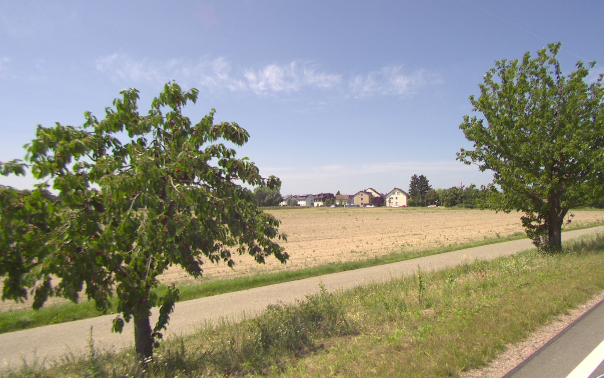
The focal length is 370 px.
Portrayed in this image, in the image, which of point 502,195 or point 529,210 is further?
point 529,210

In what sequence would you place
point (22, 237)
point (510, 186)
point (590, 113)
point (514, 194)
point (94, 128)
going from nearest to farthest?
point (22, 237) < point (94, 128) < point (590, 113) < point (514, 194) < point (510, 186)

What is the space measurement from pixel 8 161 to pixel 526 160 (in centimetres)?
1532

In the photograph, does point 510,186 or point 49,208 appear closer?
point 49,208

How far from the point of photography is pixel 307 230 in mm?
32863

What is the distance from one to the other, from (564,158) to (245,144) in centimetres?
1514

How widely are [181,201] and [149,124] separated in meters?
0.91

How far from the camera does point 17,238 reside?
4.38 meters

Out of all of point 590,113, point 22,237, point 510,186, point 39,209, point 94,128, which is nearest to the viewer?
point 22,237

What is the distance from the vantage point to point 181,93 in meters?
4.24

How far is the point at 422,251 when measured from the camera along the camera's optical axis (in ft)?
62.7

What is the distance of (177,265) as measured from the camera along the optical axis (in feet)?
53.2

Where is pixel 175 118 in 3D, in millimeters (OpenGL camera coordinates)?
(-1499, 799, -4458)

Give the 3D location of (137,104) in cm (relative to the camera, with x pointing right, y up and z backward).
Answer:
(-213, 105, -487)

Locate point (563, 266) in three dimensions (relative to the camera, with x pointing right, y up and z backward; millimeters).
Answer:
(6090, -1735, -8576)

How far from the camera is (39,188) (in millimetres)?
3980

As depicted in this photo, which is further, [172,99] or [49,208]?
[49,208]

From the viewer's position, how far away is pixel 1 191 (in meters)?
3.79

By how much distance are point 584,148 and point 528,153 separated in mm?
2497

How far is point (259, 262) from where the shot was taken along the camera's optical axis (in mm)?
16855

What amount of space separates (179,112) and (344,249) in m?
17.8

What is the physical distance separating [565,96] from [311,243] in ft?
51.0

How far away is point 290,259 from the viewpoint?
17.8 metres
